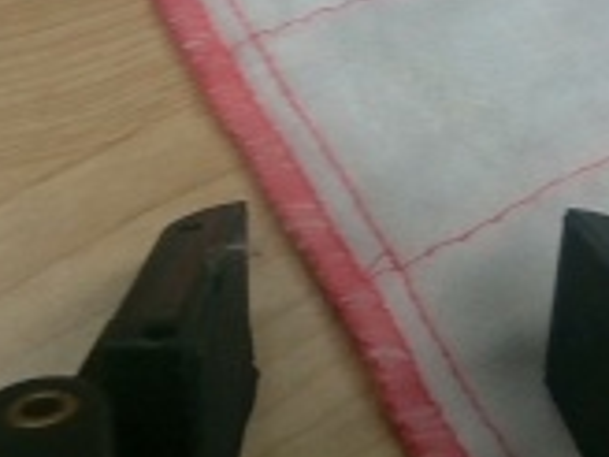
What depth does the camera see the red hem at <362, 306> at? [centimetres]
11.3 centimetres
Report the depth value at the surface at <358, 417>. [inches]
4.1 inches
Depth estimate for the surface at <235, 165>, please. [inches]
4.9 inches
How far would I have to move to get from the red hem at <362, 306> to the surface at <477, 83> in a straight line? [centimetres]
4.6 centimetres
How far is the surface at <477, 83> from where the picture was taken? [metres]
0.134 metres
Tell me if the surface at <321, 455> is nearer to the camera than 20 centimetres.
yes
